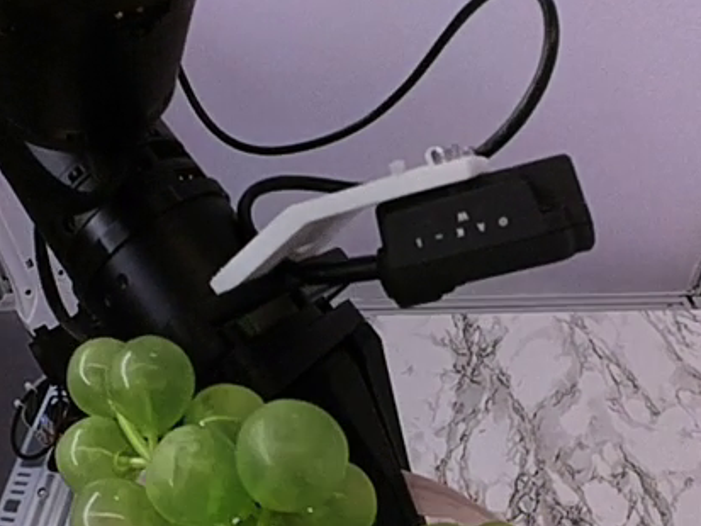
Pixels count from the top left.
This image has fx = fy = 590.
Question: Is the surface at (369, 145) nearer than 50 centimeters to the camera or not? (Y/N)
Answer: N

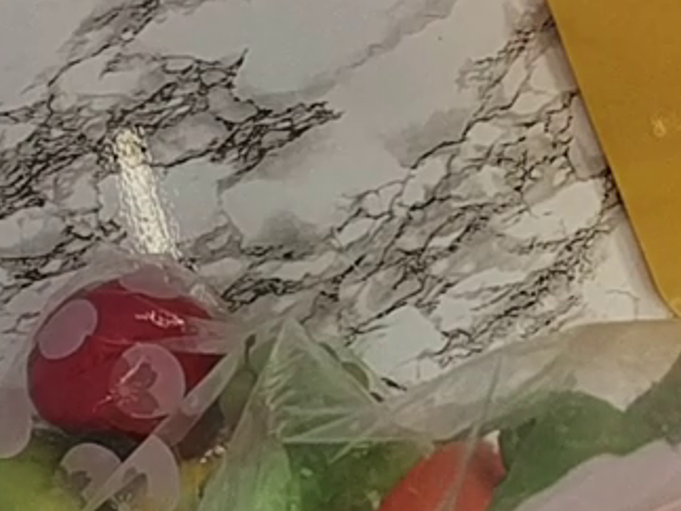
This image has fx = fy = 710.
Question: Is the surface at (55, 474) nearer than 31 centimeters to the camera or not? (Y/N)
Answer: Y

